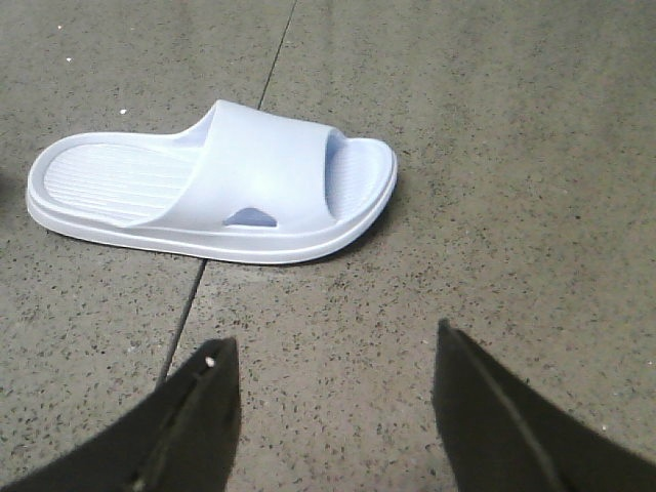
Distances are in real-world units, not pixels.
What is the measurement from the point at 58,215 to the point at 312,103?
21.5cm

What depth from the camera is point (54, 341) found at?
27.6cm

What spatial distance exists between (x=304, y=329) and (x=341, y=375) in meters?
0.03

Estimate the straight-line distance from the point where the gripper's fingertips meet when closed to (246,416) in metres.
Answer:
0.15

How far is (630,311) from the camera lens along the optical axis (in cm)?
28.7

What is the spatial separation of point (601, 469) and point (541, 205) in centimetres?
30.6

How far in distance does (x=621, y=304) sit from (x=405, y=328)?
0.411 ft

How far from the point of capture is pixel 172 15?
53.1cm

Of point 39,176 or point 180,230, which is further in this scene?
point 39,176

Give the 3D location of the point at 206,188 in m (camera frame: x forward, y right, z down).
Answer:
(0.290, -0.068, -0.026)

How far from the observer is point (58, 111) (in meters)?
0.42

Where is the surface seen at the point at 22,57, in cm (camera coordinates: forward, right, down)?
(47.7, -28.4, -16.5)

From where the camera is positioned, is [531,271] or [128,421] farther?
[531,271]

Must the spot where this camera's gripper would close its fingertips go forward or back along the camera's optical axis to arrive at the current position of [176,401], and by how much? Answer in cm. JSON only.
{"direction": "back", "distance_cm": 3.1}

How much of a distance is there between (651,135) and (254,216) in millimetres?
316

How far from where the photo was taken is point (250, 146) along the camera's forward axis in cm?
30.6

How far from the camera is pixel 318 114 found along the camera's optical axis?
0.42m

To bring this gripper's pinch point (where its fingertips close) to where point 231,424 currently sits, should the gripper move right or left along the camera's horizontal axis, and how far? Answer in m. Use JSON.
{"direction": "left", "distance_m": 0.023}

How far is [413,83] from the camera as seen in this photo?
1.463ft

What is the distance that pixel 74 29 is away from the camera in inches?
20.20

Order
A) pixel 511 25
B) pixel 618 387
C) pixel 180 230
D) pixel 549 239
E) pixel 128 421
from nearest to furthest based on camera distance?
1. pixel 128 421
2. pixel 618 387
3. pixel 180 230
4. pixel 549 239
5. pixel 511 25

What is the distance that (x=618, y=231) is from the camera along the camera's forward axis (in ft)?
1.07

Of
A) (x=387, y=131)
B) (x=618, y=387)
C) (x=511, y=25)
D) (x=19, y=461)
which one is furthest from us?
(x=511, y=25)

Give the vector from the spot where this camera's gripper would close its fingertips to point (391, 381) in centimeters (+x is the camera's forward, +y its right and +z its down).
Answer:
(14.3, 3.1, 4.4)

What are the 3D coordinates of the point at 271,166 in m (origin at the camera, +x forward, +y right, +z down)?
(0.303, -0.032, -0.041)

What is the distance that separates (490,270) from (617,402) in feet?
0.31

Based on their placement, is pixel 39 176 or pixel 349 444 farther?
pixel 39 176
